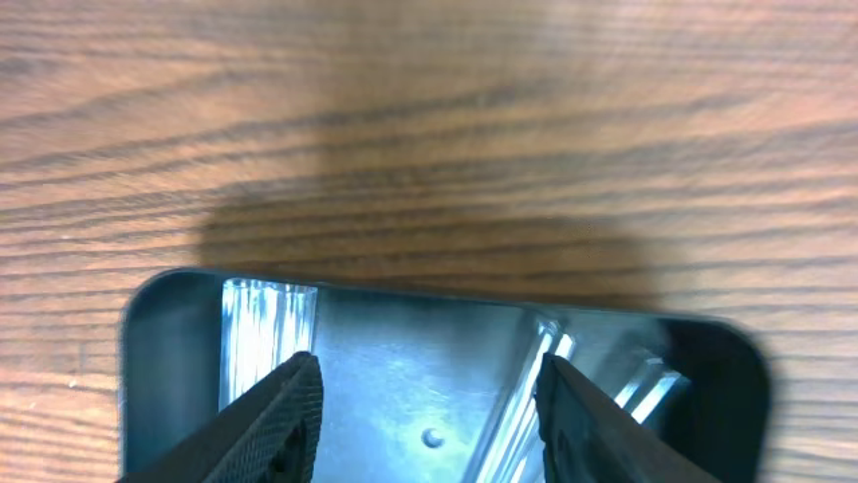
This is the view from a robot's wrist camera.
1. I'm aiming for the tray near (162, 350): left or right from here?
left
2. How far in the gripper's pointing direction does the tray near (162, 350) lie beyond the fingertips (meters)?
approx. 0.028m
